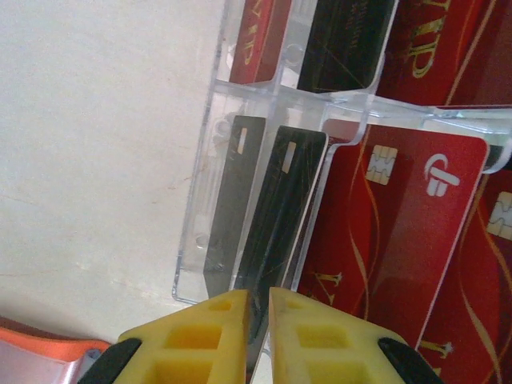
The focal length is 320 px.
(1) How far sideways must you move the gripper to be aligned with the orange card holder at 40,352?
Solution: For the fingers to line up with the orange card holder at 40,352, the hand should shift 11.8 centimeters to the left.
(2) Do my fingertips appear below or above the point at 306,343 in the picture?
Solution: In the picture, the fingertips are above the point at 306,343.
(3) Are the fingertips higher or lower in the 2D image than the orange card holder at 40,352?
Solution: The fingertips are higher in the 2D image.
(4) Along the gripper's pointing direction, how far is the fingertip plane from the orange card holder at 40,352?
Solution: In the gripper's forward direction, the gap from the tips to the orange card holder at 40,352 measures 4.2 centimeters.
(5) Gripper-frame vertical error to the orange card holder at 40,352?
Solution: The TCP, moving up or down in gripper coordinates to center on the orange card holder at 40,352, needs to go 8.2 centimeters down.
